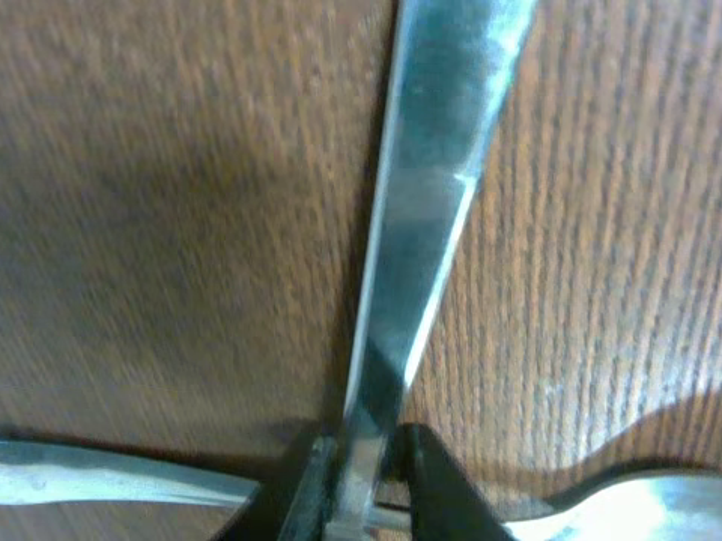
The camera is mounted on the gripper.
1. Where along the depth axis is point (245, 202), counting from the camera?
About 0.076 meters
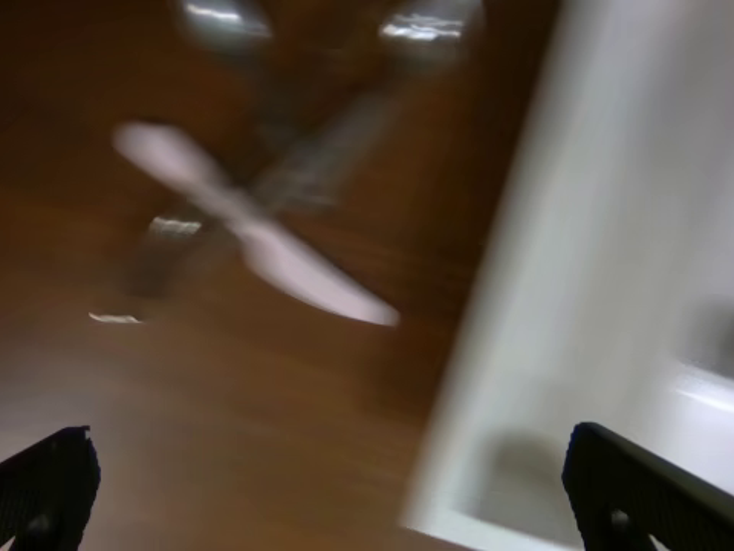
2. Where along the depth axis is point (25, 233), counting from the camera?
About 0.292 meters
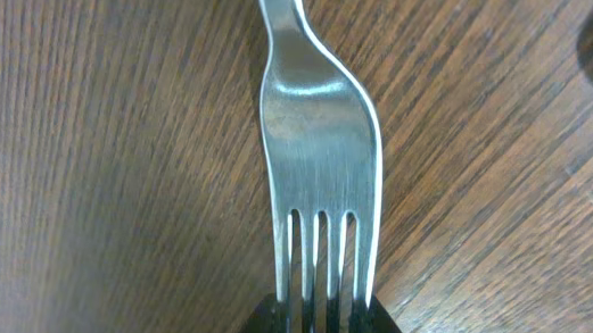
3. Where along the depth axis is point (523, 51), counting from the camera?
About 0.061 meters
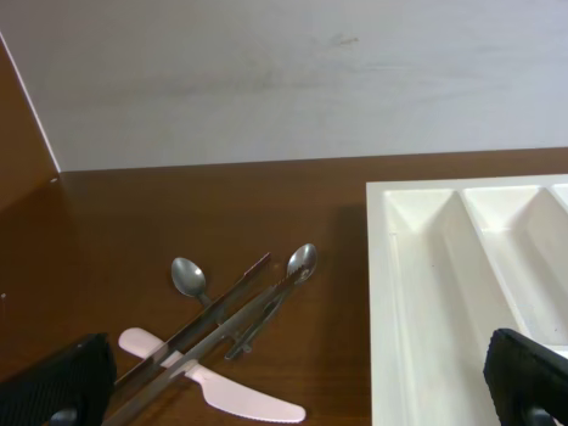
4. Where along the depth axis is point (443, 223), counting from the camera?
About 0.399 meters
